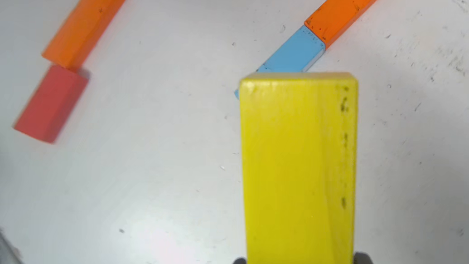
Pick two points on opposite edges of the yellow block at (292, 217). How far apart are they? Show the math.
True size ≈ 2.8 cm
Edge pixels: (244, 217), (354, 217)
Size in pixels = 354 − 244 = 110 px
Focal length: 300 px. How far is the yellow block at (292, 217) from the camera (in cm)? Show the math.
Distance from the camera = focal length × true size ÷ size in pixels = 300 × 2.8 ÷ 110 = 7.6 cm
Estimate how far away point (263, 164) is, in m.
0.076
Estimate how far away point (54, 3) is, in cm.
30.3
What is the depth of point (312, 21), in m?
0.278
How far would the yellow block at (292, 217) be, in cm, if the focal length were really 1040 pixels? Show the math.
Distance from the camera = focal length × true size ÷ size in pixels = 1040 × 2.8 ÷ 110 = 26.5 cm
